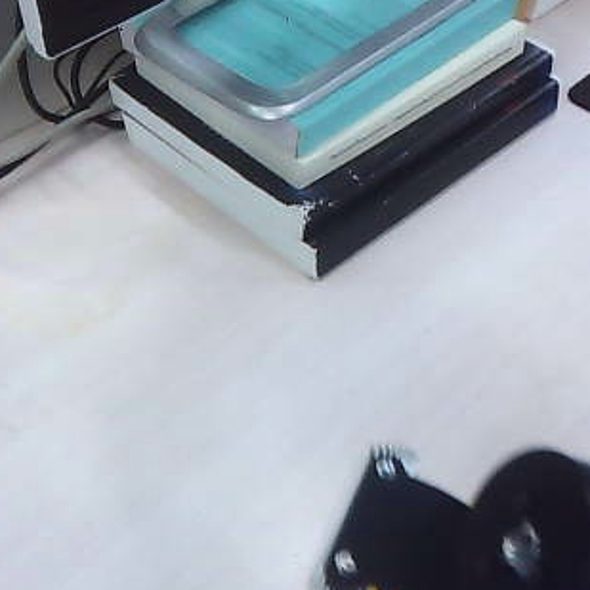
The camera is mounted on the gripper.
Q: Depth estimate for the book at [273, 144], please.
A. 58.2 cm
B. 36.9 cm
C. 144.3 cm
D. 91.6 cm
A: A. 58.2 cm
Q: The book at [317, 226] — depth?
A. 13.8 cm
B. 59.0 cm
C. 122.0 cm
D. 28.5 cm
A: B. 59.0 cm
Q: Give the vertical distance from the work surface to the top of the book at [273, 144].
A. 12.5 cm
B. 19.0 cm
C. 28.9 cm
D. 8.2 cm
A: D. 8.2 cm
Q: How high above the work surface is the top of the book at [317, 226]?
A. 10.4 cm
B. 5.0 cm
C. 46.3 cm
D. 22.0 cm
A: B. 5.0 cm
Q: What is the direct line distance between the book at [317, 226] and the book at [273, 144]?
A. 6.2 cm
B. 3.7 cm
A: A. 6.2 cm
